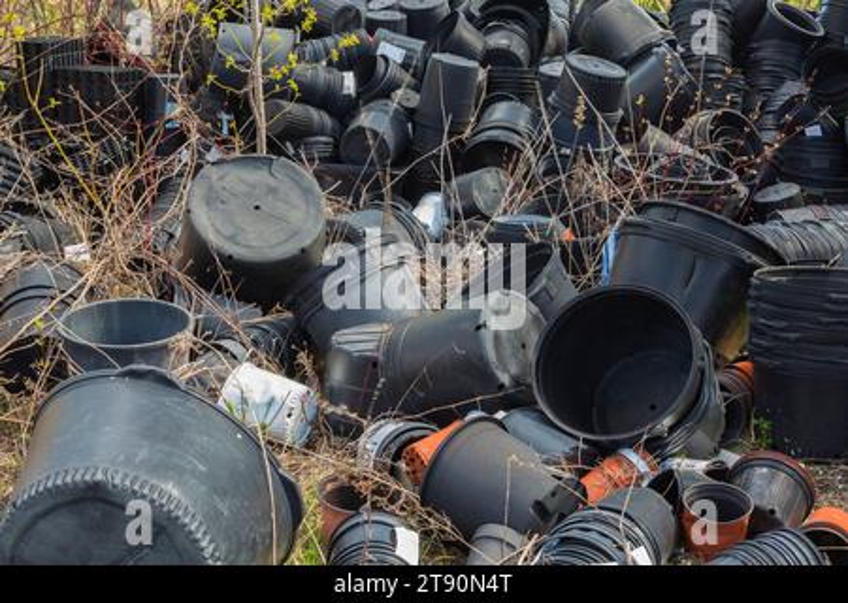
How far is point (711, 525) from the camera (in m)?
3.64
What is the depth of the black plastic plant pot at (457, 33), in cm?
684.0
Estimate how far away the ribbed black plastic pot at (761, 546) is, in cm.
327.9
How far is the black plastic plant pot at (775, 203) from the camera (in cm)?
589.8
